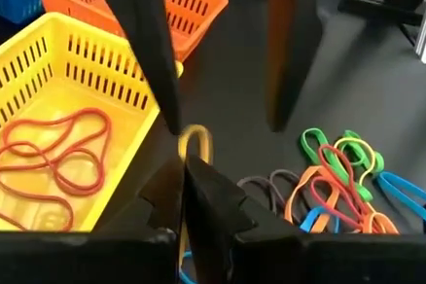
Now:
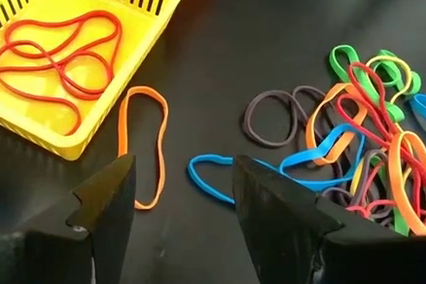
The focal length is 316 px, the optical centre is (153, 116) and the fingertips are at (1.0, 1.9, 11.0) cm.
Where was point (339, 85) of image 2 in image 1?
[312, 167]
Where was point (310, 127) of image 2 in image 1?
[288, 211]
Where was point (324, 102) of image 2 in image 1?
[299, 186]
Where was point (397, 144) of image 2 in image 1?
[368, 225]
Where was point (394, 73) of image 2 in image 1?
[360, 153]
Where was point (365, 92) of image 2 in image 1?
[335, 174]
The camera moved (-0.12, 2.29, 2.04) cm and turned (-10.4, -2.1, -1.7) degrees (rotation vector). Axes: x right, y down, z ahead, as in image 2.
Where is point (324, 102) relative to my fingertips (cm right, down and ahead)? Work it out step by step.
In image 1: (299, 186)
Lens distortion: small
Without the rotation = (299, 186) rotated by (10.4, 2.1, 1.7) degrees = (308, 133)
Parallax in y = 133 - 102 = 31 px
Pixels from centre = 133 - 116 = 17 px
Depth = (focal length * move down - pixels from centre * move ahead) / parallax = (316 * 2.29 - 17 * 2.04) / 31 = (723.64 - 34.68) / 31 = 688.96 / 31 = 22.2 cm
Right of the camera = (x - centre x) * depth / focal length = (324 - 153) * 22.2 / 316 = 12.0 cm
Down from the camera = (y - centre y) * depth / focal length = (102 - 116) * 22.2 / 316 = -1.0 cm
From the fingertips = (right, down, depth) - fingertips = (12.0, -1.0, 22.2) - (1.0, 1.9, 11.0) = (11.0, -2.9, 11.2) cm
Would the fingertips close on that exact spot? no
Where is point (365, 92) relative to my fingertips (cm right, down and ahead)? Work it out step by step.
In image 1: (335, 174)
Lens distortion: small
Without the rotation = (335, 174) rotated by (10.4, 2.1, 1.7) degrees = (346, 122)
Parallax in y = 122 - 92 = 30 px
Pixels from centre = 122 - 116 = 6 px
Depth = (focal length * move down - pixels from centre * move ahead) / parallax = (316 * 2.29 - 6 * 2.04) / 30 = (723.64 - 12.24) / 30 = 711.4 / 30 = 23.7 cm
Right of the camera ~ 16.1 cm
Down from the camera ~ -1.8 cm
From the fingertips = (right, down, depth) - fingertips = (16.1, -1.8, 23.7) - (1.0, 1.9, 11.0) = (15.1, -3.7, 12.7) cm
Would the fingertips close on that exact spot? no
